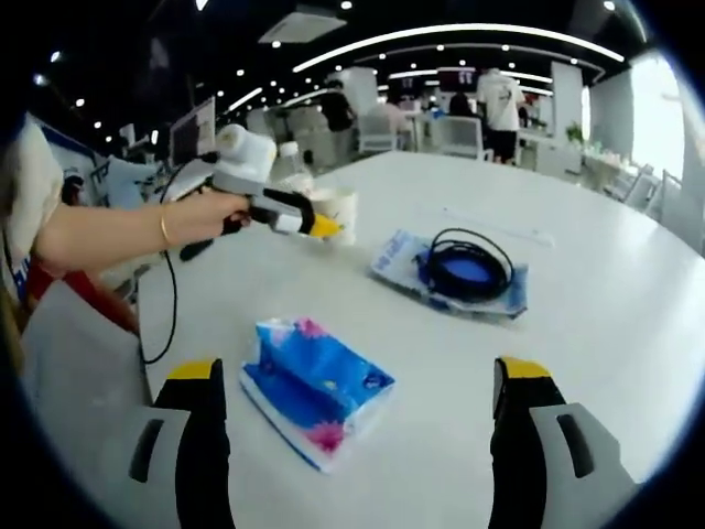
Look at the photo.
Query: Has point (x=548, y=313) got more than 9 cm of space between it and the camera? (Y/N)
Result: Y
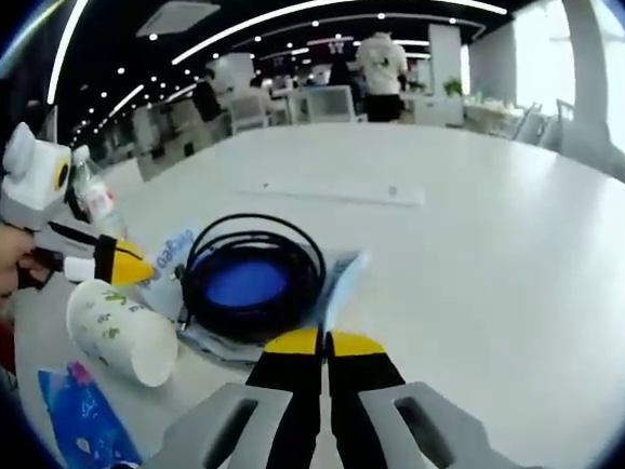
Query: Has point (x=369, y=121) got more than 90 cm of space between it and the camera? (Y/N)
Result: Y
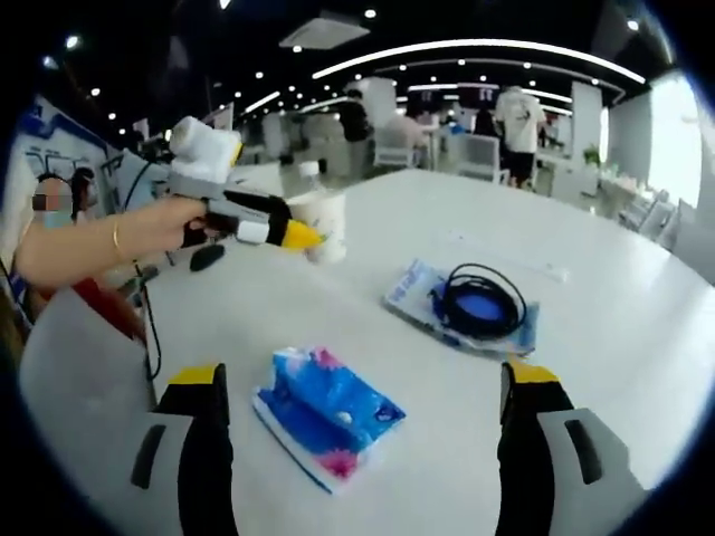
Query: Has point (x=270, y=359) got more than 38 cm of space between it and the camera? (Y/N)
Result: N
